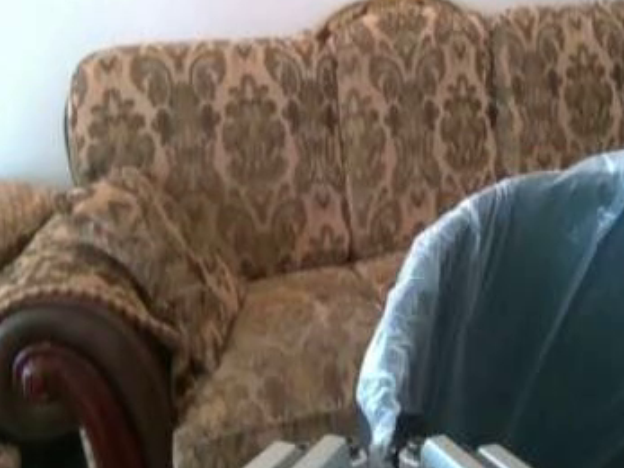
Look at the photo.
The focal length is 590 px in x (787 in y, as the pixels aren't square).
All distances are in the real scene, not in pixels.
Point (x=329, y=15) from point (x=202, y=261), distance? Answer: 3.1 feet
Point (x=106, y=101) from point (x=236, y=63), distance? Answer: 1.2 feet
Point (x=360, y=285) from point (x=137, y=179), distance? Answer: 2.0 feet
